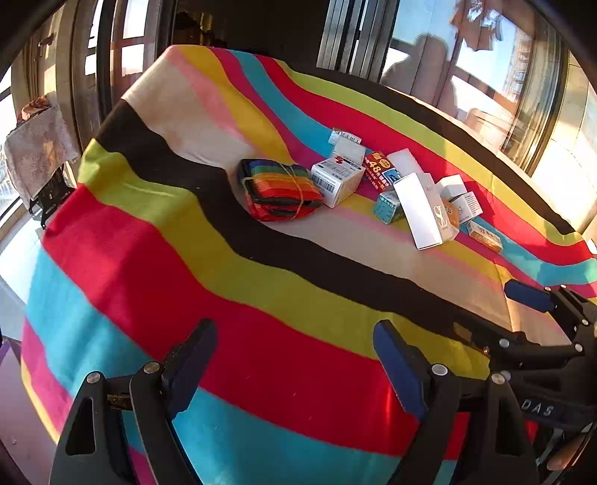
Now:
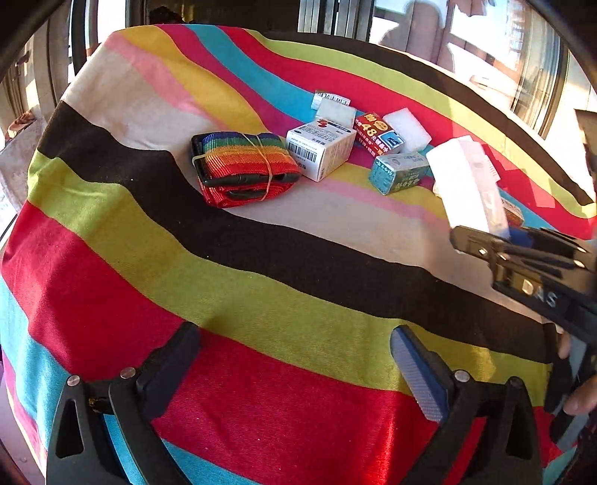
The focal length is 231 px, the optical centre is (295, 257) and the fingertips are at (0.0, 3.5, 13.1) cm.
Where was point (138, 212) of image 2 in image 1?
[201, 215]
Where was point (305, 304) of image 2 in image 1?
[325, 297]
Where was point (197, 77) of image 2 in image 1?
[240, 104]
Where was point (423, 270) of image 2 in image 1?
[411, 281]
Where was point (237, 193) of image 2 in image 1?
[276, 211]
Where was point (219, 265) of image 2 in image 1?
[261, 264]
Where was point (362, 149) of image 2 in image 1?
[367, 183]
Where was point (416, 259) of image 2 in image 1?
[407, 273]
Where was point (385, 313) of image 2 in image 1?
[383, 308]
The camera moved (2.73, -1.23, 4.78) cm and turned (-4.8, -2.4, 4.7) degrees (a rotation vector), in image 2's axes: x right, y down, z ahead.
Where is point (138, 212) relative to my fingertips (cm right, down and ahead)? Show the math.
Match in image 1: (201, 215)
Lens distortion: too large to triangulate
Depth ≈ 12.1 cm
Right of the camera ≈ -10.0 cm
Down from the camera ≈ -2.9 cm
Offset = (right, down, depth) − fingertips = (-10.0, -2.9, 12.1) − (0.0, 3.5, 13.1) = (-10.0, -6.4, -1.0) cm
Is that point where the fingertips would close? no
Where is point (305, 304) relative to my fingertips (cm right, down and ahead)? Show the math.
Match in image 1: (325, 297)
Lens distortion: small
Without the rotation = (325, 297) rotated by (4.8, 2.4, -4.7) degrees = (337, 275)
Disparity in x = 337 − 305 = 32 px
Pixels from centre = 337 − 295 = 42 px
Depth = (focal length × move right − pixels from centre × move ahead) ÷ disparity = (231 × 2.73 − 42 × 4.78) ÷ 32 = (630.63 − 200.76) ÷ 32 = 429.87 ÷ 32 = 13.4 cm
Right of the camera = (x − centre x) × depth ÷ focal length = (305 − 295) × 13.4 ÷ 231 = 0.6 cm
Down from the camera = (y − centre y) × depth ÷ focal length = (304 − 257) × 13.4 ÷ 231 = 2.7 cm
Offset = (right, down, depth) − fingertips = (0.6, 2.7, 13.4) − (0.0, 3.5, 13.1) = (0.6, -0.8, 0.3) cm
Is that point where the fingertips would close? maybe
